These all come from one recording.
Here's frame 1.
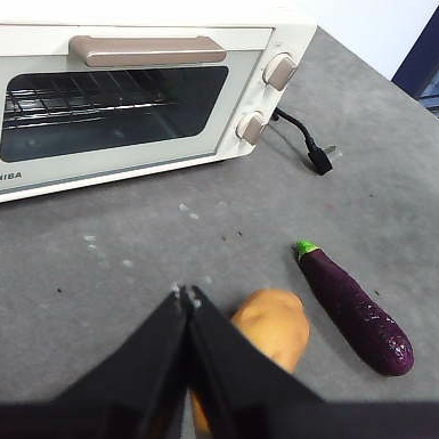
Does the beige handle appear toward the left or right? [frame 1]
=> left
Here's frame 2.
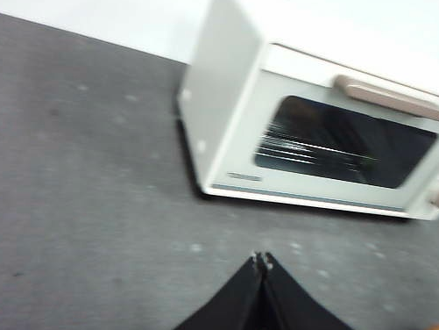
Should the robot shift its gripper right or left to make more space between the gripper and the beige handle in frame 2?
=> left
